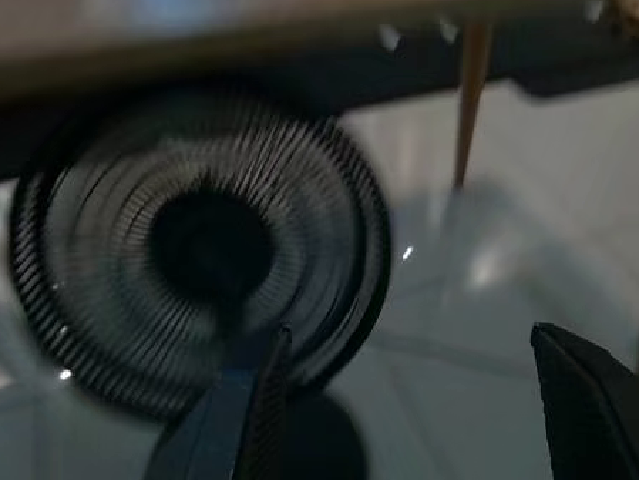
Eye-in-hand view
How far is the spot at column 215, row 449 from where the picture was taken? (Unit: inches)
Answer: Roughly 2.9 inches
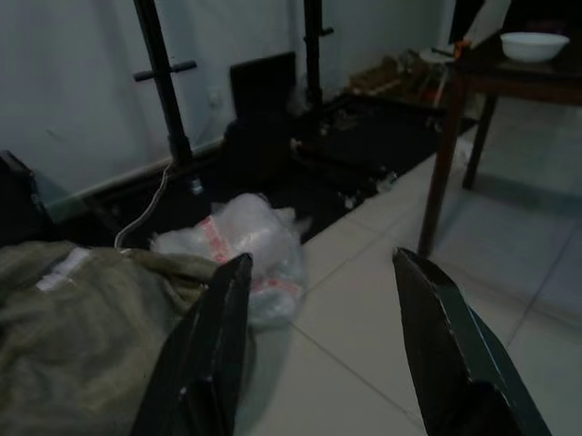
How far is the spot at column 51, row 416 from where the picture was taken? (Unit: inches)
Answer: Roughly 22.1 inches
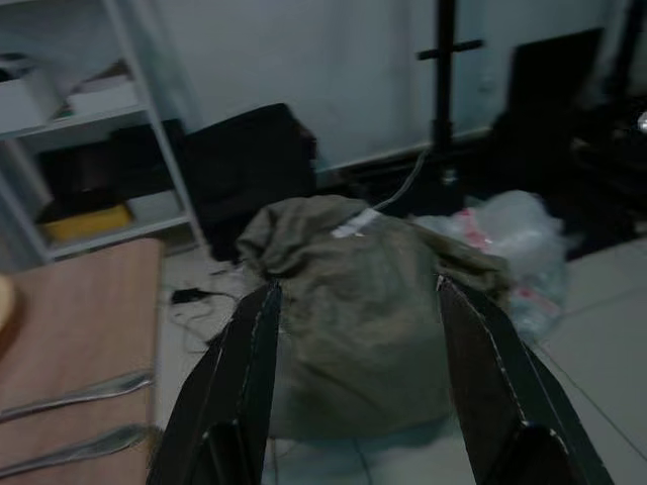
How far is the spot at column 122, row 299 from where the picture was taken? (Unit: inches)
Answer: Roughly 17.1 inches
